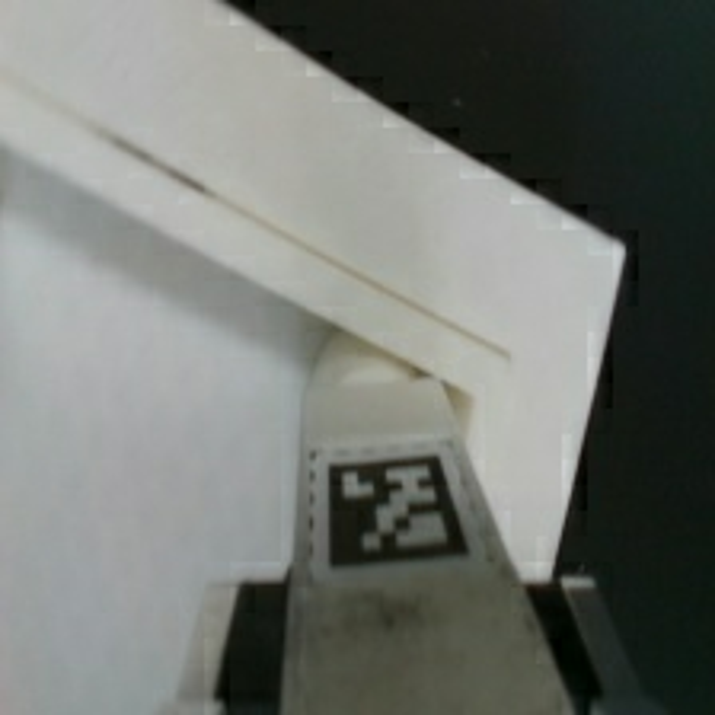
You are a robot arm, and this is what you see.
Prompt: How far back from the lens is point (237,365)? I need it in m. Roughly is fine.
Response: 0.14 metres

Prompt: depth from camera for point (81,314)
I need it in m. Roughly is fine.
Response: 0.13 metres

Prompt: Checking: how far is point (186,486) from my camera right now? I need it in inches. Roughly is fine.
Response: 6 inches

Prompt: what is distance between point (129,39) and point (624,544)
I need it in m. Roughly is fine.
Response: 0.16 metres

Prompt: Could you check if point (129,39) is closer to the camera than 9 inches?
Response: yes

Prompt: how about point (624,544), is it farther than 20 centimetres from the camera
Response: no

